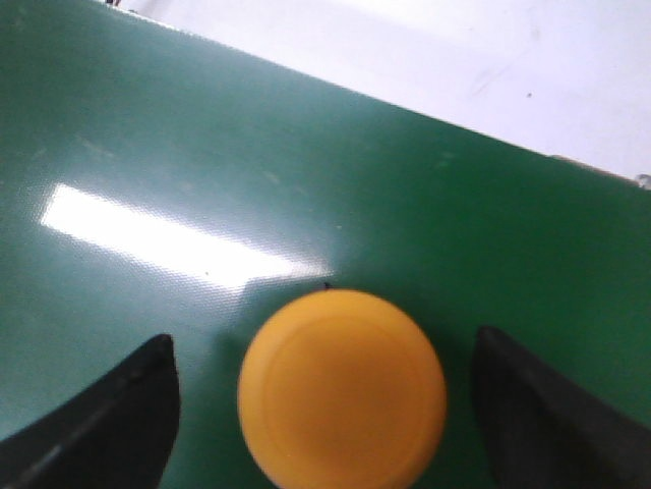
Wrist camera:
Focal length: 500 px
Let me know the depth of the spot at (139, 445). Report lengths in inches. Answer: about 3.6 in
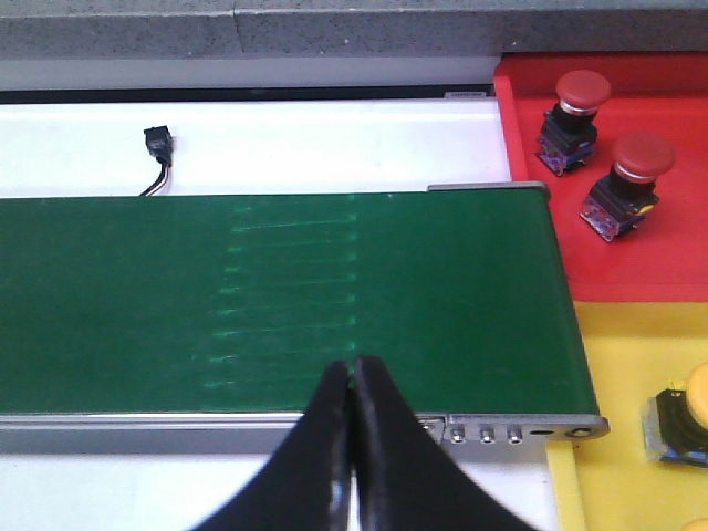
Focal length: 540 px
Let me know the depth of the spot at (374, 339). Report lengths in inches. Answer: about 11.9 in
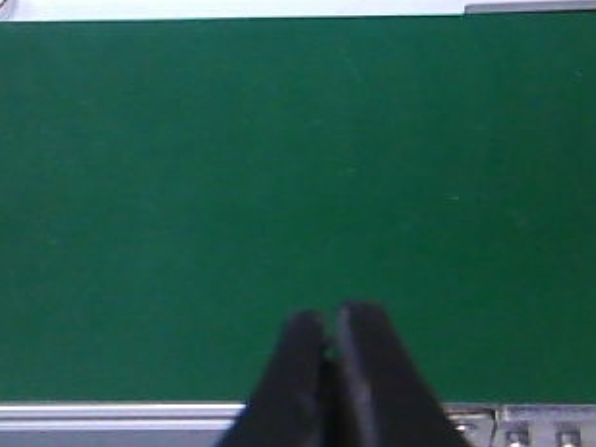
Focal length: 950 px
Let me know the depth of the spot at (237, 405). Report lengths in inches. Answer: about 11.3 in
